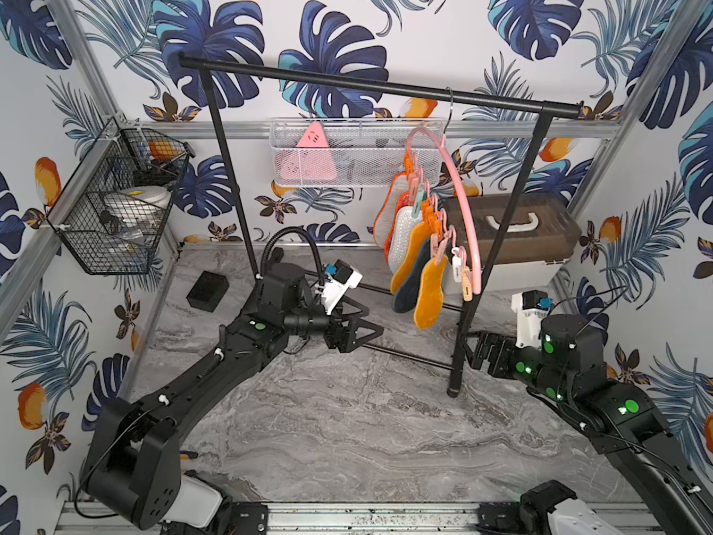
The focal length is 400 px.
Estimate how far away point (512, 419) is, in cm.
89.8
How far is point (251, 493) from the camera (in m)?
0.80
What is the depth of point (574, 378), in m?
0.50
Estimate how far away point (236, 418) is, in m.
0.90
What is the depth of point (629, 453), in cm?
45.1
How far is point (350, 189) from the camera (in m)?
1.13
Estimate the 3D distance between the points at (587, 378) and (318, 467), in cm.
55.3
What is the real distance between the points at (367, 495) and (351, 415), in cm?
16.8
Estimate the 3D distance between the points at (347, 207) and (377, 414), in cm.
58.7
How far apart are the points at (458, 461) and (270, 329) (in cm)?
51.8
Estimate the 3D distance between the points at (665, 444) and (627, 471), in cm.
5.2
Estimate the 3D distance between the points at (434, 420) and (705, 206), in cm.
67.0
